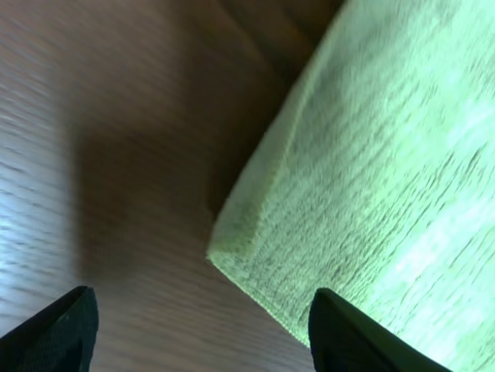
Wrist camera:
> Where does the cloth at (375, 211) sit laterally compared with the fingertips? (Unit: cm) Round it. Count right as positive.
+9
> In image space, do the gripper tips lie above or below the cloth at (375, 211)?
below
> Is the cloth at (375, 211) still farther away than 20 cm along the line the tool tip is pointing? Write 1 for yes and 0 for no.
0
